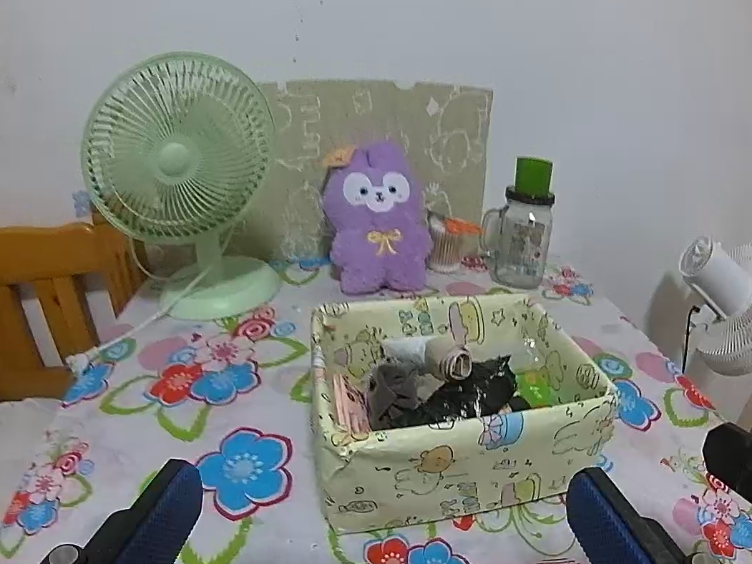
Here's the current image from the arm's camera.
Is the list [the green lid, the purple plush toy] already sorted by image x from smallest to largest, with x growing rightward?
no
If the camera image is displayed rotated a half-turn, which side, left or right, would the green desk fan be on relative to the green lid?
right
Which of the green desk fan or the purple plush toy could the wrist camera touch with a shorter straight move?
the green desk fan
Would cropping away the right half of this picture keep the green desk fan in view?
yes
